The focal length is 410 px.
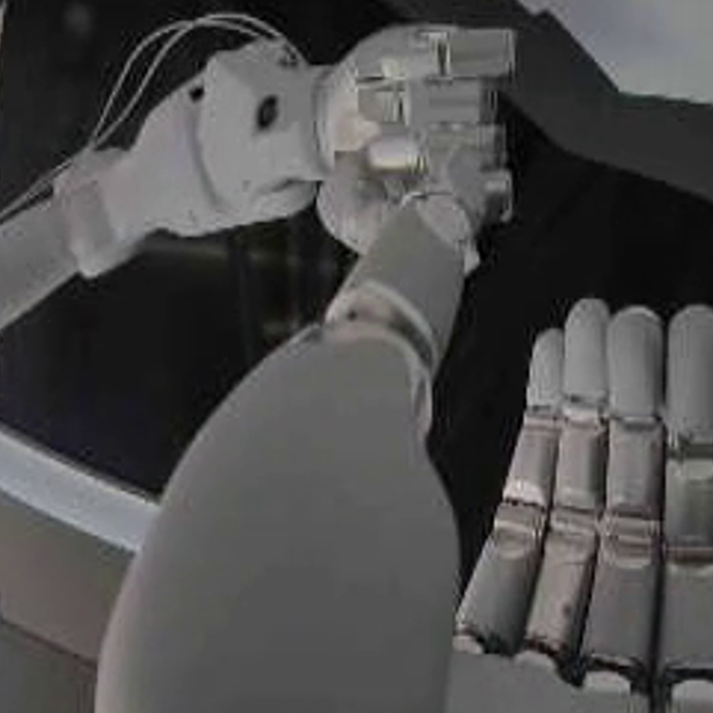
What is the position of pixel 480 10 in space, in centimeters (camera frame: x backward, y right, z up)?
(-40.9, 13.1, 33.8)

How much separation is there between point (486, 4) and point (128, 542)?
7.298 ft

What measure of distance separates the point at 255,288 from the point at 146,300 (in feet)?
1.401

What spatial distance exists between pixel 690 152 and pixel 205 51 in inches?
47.80

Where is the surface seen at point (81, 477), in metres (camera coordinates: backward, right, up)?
(-1.766, -1.400, -0.432)

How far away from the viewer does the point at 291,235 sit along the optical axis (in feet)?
4.513

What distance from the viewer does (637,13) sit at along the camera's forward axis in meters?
0.195

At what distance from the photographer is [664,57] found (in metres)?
0.211

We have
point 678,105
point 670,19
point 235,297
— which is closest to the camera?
point 670,19

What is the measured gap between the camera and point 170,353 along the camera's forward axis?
1532 mm

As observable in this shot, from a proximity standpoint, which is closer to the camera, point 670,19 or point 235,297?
point 670,19

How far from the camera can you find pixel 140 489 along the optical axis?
1812 millimetres

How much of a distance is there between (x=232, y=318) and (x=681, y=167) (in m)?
1.410

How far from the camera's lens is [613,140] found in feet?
1.518

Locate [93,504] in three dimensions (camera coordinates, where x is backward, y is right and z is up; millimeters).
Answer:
(-1782, -1355, -543)

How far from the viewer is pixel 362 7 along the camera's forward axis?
109.6cm

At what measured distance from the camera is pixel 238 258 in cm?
139.9

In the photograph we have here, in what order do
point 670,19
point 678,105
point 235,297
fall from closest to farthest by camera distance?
point 670,19, point 678,105, point 235,297

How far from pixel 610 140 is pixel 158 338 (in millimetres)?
1534

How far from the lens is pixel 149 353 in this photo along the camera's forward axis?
1.527 m

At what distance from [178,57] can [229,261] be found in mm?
570
